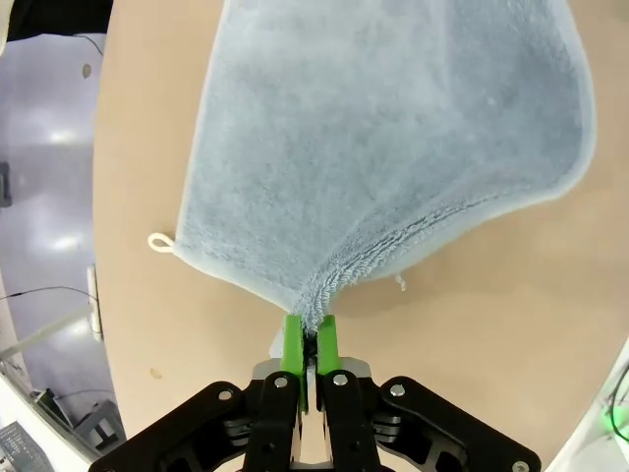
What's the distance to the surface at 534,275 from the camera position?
Maybe 24.5 centimetres.
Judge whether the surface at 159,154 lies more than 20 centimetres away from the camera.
Yes
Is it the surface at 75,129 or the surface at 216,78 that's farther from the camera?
That would be the surface at 75,129.
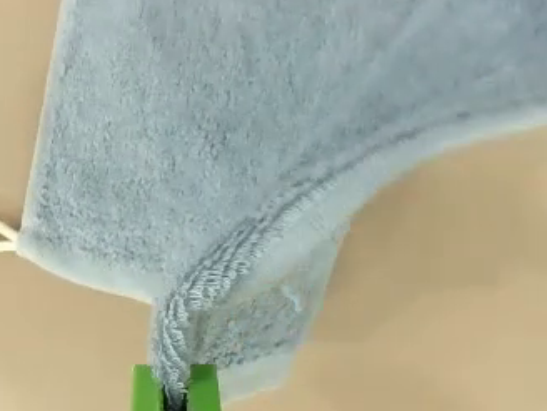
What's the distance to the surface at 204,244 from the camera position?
Maybe 29.8 centimetres.
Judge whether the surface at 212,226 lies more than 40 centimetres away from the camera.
No
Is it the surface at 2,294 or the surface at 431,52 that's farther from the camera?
That would be the surface at 2,294.
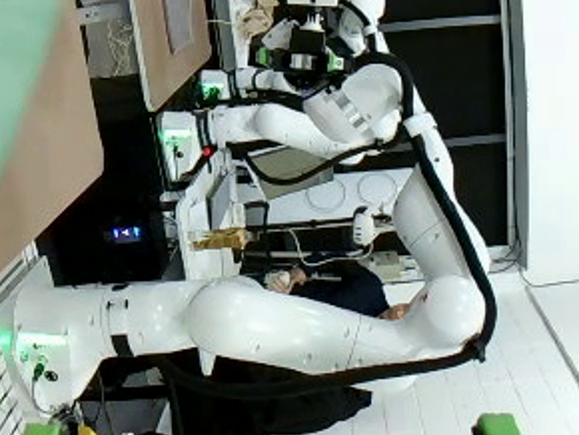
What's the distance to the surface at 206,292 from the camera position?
Maybe 104.3 centimetres.
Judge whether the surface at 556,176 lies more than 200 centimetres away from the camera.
Yes
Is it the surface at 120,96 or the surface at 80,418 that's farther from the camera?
That would be the surface at 120,96.
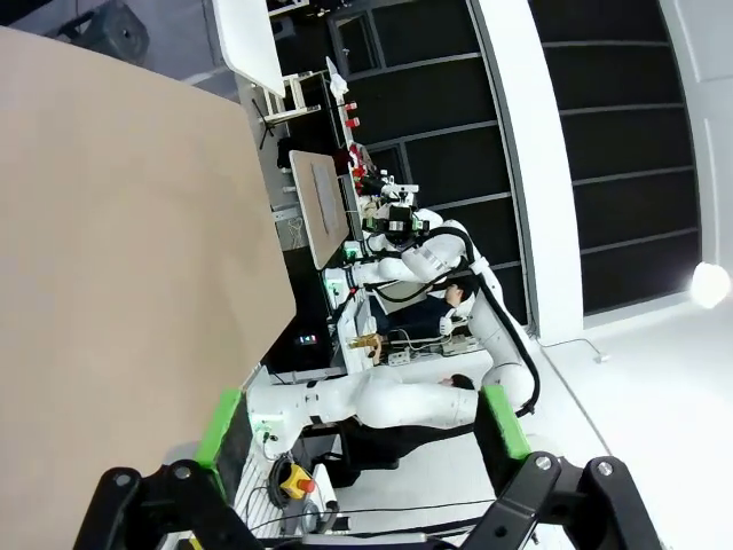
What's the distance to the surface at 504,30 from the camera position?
Maybe 413.9 centimetres.
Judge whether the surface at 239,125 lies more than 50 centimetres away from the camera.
Yes
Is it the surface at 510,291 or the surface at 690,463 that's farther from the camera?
That would be the surface at 510,291.
